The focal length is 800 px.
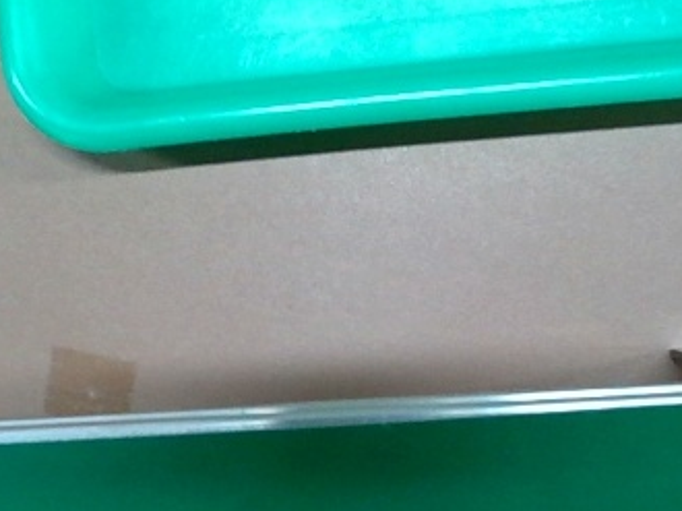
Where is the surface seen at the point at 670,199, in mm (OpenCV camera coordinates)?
(101, -17, 248)

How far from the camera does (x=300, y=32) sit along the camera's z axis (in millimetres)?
255

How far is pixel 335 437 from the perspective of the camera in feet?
0.604

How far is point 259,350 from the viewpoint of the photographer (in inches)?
10.14

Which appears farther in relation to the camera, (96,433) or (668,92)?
(668,92)

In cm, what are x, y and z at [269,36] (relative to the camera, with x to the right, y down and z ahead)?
(-2.2, -6.8, 25.6)

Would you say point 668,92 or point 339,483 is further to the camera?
point 668,92

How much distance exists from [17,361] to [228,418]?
107 mm

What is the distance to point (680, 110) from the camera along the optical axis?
0.248 m

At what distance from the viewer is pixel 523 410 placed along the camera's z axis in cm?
18.2

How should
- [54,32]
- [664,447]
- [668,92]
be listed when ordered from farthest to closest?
[54,32], [668,92], [664,447]

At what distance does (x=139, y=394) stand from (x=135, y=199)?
0.064 m

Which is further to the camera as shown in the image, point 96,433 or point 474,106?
point 474,106

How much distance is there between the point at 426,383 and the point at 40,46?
0.511 feet

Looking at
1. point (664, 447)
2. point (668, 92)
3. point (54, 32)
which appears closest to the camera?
point (664, 447)

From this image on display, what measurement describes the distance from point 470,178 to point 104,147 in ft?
0.365

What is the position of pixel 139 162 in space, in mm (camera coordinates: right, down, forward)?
(-65, -30, 261)

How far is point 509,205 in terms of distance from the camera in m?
0.252

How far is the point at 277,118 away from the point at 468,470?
0.370 feet

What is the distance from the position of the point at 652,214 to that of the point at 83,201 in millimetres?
180

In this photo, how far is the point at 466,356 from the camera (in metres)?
0.253

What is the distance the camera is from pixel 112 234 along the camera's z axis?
0.261 meters

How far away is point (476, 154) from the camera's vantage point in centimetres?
25.3
